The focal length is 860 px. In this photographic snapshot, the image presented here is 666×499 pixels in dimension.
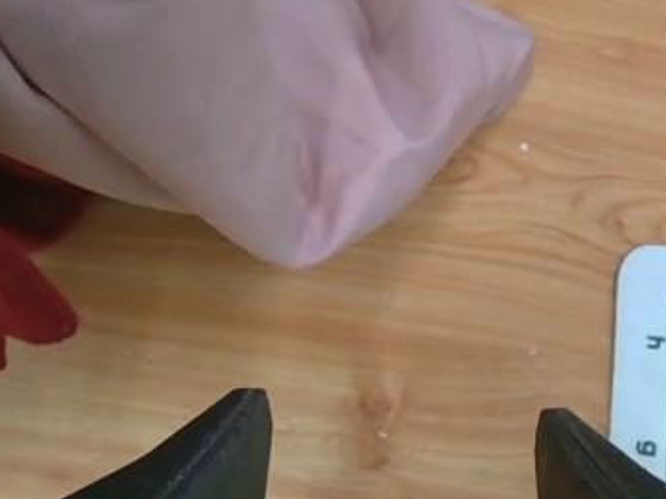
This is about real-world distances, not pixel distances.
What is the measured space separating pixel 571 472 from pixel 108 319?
0.215m

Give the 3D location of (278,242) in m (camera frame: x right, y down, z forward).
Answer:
(-0.012, -0.001, 0.203)

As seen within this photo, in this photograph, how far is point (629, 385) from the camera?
11.18 inches

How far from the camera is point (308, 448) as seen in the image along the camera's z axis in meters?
0.279

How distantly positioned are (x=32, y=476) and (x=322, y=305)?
10.8 centimetres

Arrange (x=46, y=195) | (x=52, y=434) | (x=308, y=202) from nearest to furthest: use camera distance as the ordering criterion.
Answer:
(x=308, y=202)
(x=52, y=434)
(x=46, y=195)

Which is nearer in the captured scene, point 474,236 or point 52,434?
point 52,434

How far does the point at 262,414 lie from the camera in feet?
0.459

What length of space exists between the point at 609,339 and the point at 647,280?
0.026m

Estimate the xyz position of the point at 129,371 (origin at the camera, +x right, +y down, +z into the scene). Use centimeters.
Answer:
(-6.7, 4.1, 28.9)

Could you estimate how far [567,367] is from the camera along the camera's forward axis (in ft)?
0.944

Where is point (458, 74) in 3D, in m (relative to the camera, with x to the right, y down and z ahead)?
(0.039, -0.053, 0.263)

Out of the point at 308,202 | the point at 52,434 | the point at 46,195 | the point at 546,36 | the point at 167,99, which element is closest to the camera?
the point at 167,99

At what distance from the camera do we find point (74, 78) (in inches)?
5.45

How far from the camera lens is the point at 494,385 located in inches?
11.25

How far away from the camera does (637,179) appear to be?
313 mm

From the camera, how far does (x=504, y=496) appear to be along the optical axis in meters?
0.272

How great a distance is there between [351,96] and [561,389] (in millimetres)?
126

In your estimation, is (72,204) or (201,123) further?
(72,204)

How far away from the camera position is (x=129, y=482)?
101 mm

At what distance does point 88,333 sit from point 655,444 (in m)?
0.195

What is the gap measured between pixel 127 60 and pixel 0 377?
0.187 metres

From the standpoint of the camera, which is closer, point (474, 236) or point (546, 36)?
point (474, 236)
